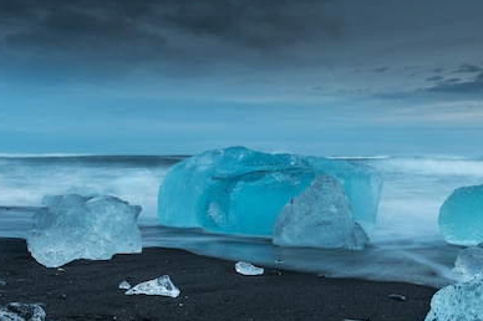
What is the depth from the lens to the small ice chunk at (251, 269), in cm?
333.4
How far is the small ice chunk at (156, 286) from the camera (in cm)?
270.1
